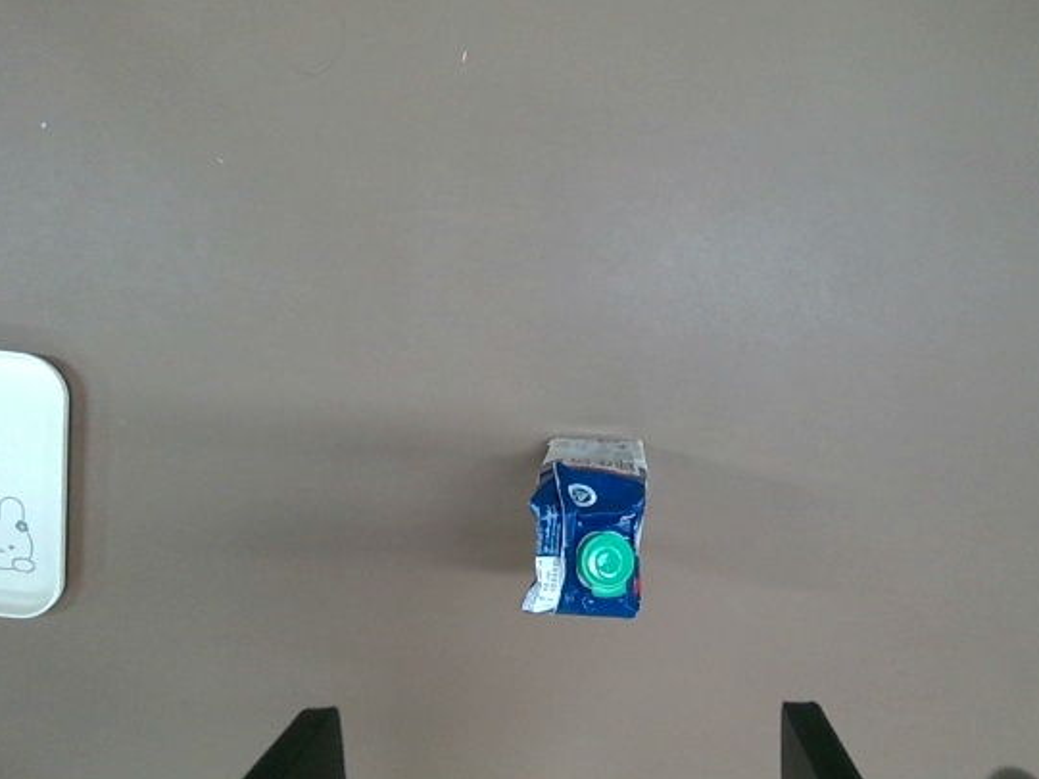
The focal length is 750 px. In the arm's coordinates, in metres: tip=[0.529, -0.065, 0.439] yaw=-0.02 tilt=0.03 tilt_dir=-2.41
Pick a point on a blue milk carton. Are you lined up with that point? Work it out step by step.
Blue milk carton: pixel (588, 505)
Where the gripper would land: (597, 487)
Error right in the picture ≈ -0.005 m
Error up in the picture ≈ -0.008 m
Picture right, in the arm's axes = (cos(yaw), sin(yaw)) = (cos(-0.02), sin(-0.02)) = (1.000, -0.020)
Picture up, in the arm's axes = (-sin(yaw), cos(yaw)) = (0.020, 1.000)
Move = error right · picture right + error up · picture up = -0.005 · (1.000, -0.020) + (-0.008) · (0.020, 1.000) = (-0.005, -0.008) m
New position = tip + move = (0.529, -0.065) + (-0.005, -0.008) = (0.524, -0.073) m
Length of the move = √((-0.005)² + (-0.008)²) = 0.009 m
Lined up (within 0.02 m)? 0.009 < 0.02, so yes
